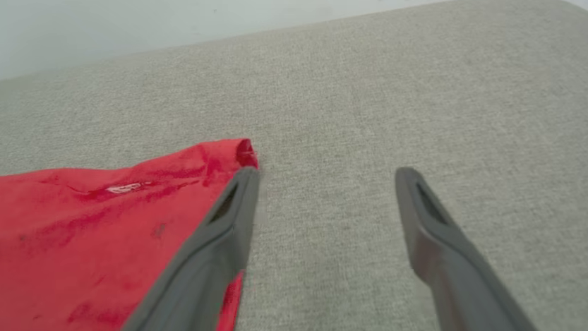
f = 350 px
Please tell me the depth of pixel 203,289 as seen from the camera. Answer in a sentence.
The depth of pixel 203,289 is 2.8 inches.
Compute the depth of pixel 374,206 in camera coordinates. Answer in a sentence.
The depth at pixel 374,206 is 6.9 inches.
Compare the depth of the red hem at 238,155 and pixel 184,80; which is closer to the camera? Answer in a sentence.
Comparing the red hem at 238,155 with pixel 184,80, the nearer to the camera is the red hem at 238,155.
Tell me the distance between the camera and pixel 69,102. Answer in a sentence.
The depth of pixel 69,102 is 12.0 inches.
Which one is closer up, pixel 349,167 or pixel 152,34? Answer in a sentence.
Looking at pixel 349,167 and pixel 152,34, the camera sits closer to pixel 349,167.
Quick one: depth of pixel 1,325? Answer in a sentence.
Pixel 1,325 lies at roughly 6.4 inches from the camera.
